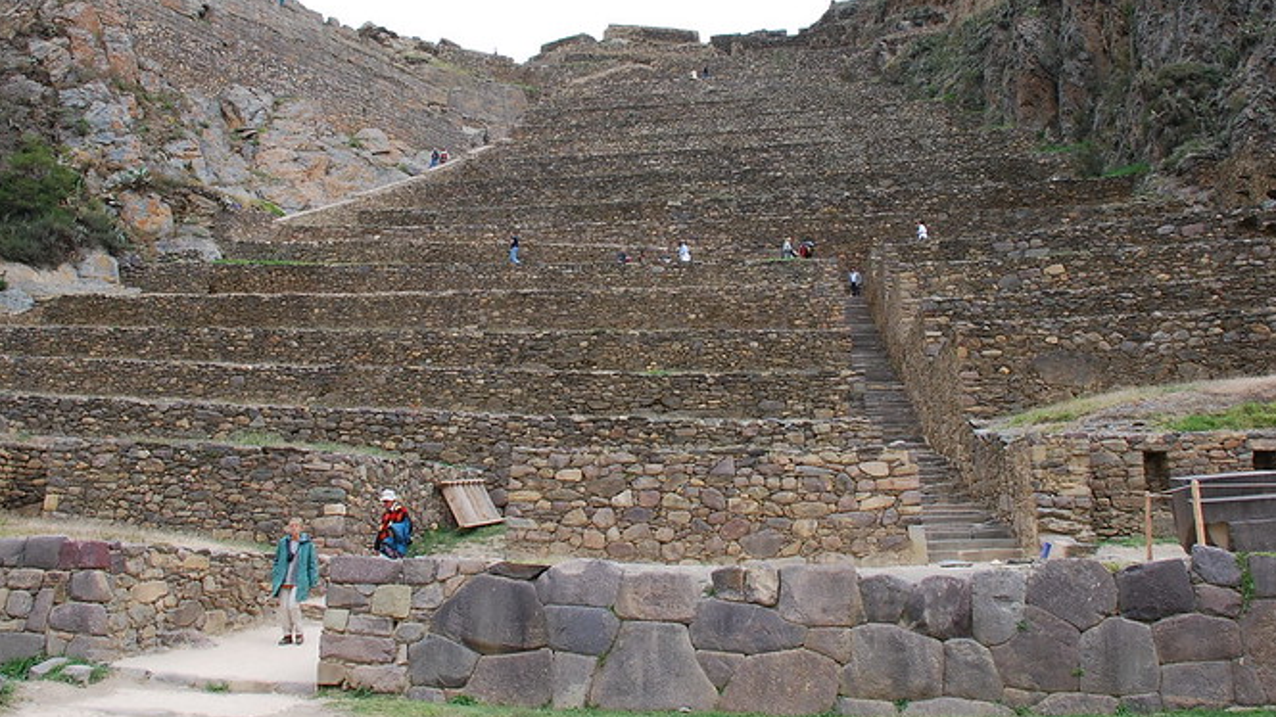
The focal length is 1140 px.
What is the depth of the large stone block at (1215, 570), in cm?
663.3
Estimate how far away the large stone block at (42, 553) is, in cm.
903.1
